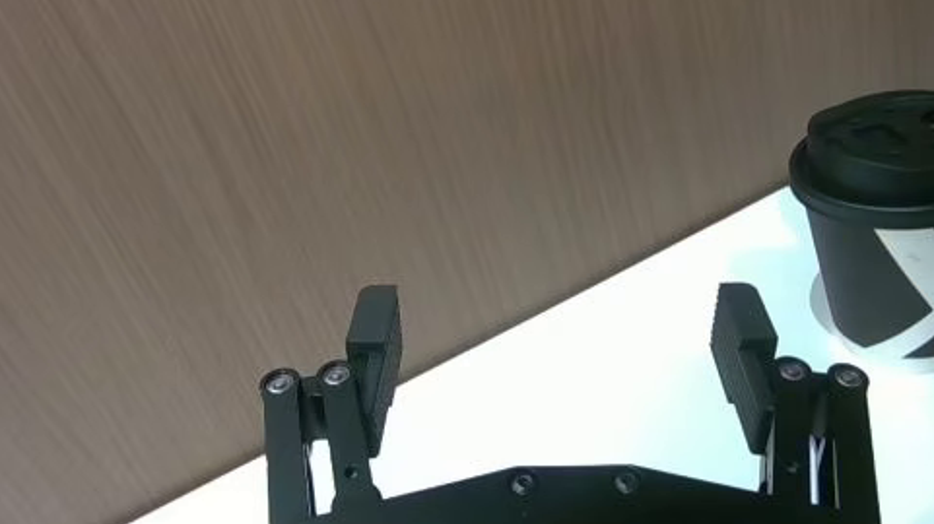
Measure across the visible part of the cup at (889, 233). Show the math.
Actual size ≈ 11.9 cm
Edge pixels: (862, 353), (922, 92)
Size in the image = √((922 − 862)² + (353 − 92)²) = 268 px
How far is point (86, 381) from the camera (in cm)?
35.2
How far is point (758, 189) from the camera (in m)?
0.498
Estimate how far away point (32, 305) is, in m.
0.333
